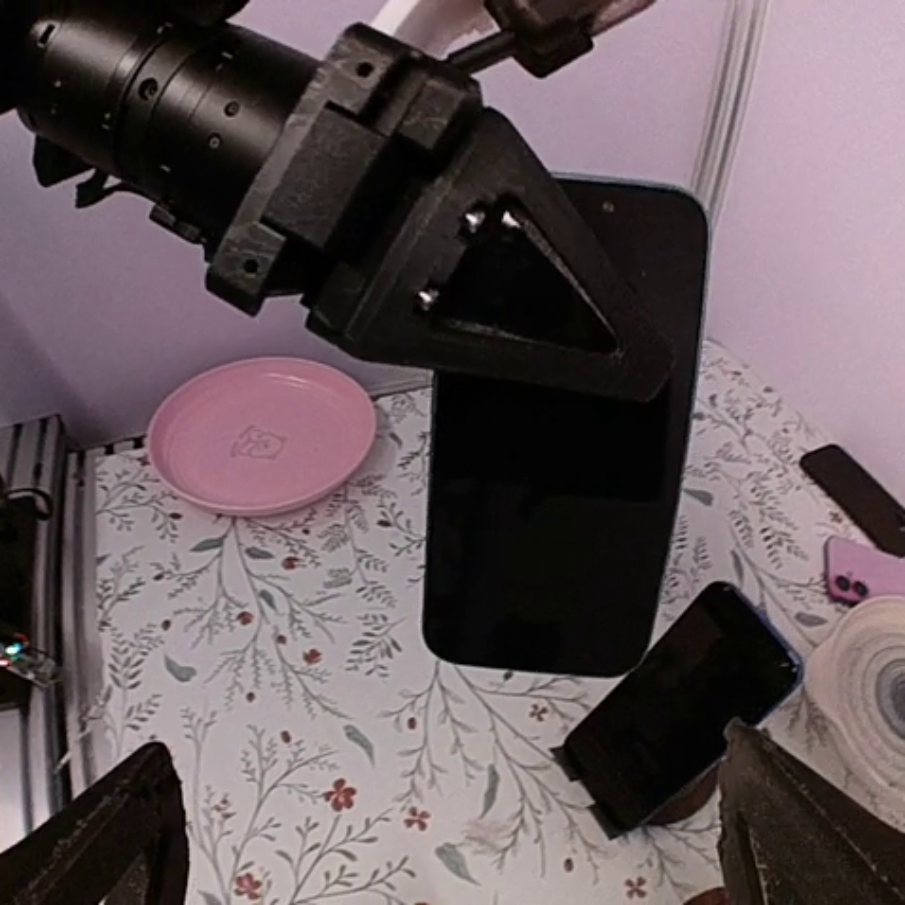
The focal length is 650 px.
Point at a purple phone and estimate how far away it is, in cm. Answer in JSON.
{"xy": [860, 572], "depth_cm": 46.6}
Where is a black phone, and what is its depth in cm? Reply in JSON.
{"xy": [551, 483], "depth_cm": 17.3}
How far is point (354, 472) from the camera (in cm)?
53.5
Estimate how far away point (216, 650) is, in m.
0.400
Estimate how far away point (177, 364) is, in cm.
59.2
